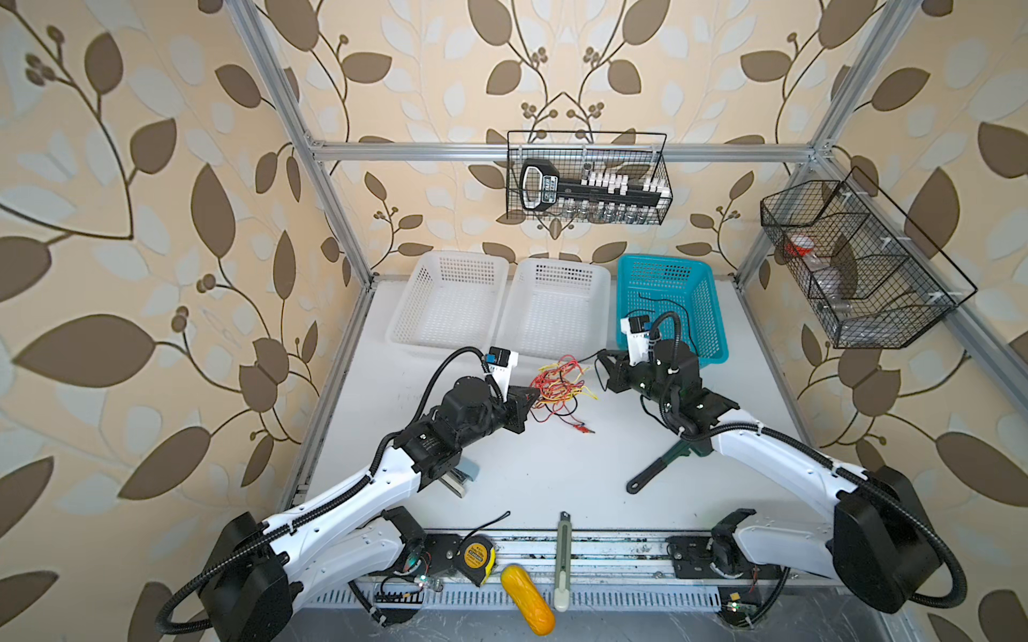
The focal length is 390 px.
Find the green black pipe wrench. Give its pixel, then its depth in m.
(674, 453), 0.865 m
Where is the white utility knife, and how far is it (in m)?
(564, 527), 0.779 m
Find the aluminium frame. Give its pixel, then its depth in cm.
(478, 566), 71.2 cm
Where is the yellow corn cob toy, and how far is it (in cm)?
(526, 596), 68.1 cm
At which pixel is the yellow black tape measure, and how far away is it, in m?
(475, 556), 0.724 m
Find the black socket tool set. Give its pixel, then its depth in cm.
(542, 187), 85.5 cm
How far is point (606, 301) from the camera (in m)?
1.030
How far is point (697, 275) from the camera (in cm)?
112.9
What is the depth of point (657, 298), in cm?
117.3
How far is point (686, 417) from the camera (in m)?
0.622
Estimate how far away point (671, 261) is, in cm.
112.9
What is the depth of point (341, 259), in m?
1.147
